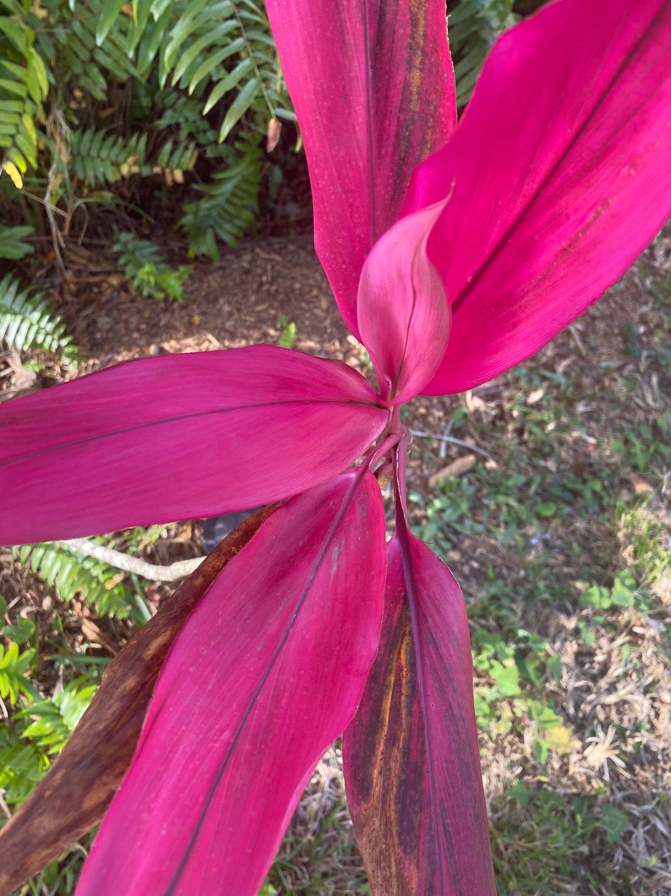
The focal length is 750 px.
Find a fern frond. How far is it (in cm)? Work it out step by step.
Location: (226, 201)
Opposite edges: (196, 254), (257, 145)
Size in the image = √((257 - 196)² + (254 - 145)²) = 125 px
Physical size ≈ 22.2 cm
Distance from the camera = focal length × physical size / size in the image = 750 × 22.2 / 125 = 133.2 cm
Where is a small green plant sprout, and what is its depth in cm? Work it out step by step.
Location: (150, 269)
Opposite edges: (115, 239), (183, 299)
Size in the image = √((183 - 115)² + (299 - 239)²) = 91 px
Physical size ≈ 15.9 cm
Distance from the camera = focal length × physical size / size in the image = 750 × 15.9 / 91 = 131.0 cm
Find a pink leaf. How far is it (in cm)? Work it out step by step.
Location: (405, 307)
Opposite edges: (400, 403), (408, 216)
Size in the image = √((408 - 400)² + (403 - 216)²) = 187 px
Physical size ≈ 13.5 cm
Distance from the camera = focal length × physical size / size in the image = 750 × 13.5 / 187 = 54.1 cm
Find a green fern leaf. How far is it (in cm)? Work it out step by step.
Location: (79, 577)
Opposite edges: (21, 546), (133, 606)
Size in the image = √((133 - 21)² + (606 - 546)²) = 127 px
Physical size ≈ 16.9 cm
Distance from the camera = focal length × physical size / size in the image = 750 × 16.9 / 127 = 99.8 cm
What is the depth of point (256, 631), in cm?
56.2
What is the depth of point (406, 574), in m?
0.653
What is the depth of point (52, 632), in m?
1.125
